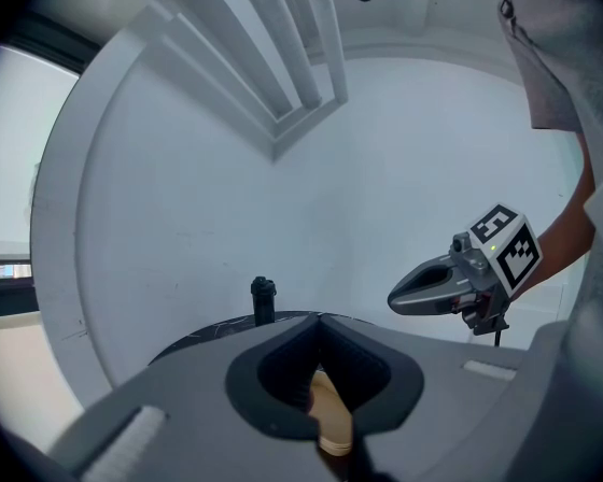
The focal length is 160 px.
how far is the spot at pixel [394, 154] from the spot at pixel [398, 327] in real life
Round it. Answer in a sentence. Answer: I get 100 centimeters.
Report the depth value at the spot at pixel [327, 187]. Round it. Tell me briefly. Answer: Roughly 93 centimeters.
how far away is the spot at pixel [295, 122] from the spot at pixel [433, 241]
Round it. Tell me briefly. Answer: Straight line: 119 centimeters.
quick q: the spot at pixel [230, 157] under 30 centimeters from the cam? Return a boolean. Answer: false
How far off is the spot at pixel [394, 154] from whoever took this picture? Round it. Tell me briefly. Answer: Roughly 78 centimeters from the viewpoint.
